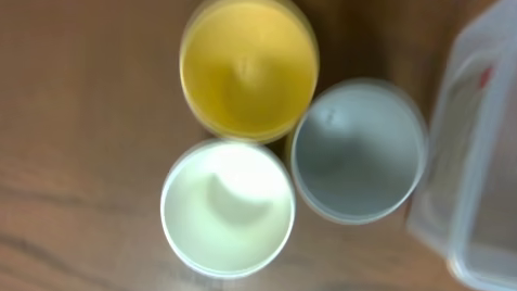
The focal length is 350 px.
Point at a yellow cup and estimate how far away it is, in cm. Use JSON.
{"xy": [247, 54], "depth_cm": 25.6}
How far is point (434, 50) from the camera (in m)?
0.272
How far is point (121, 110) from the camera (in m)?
0.274
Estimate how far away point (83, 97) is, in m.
0.272
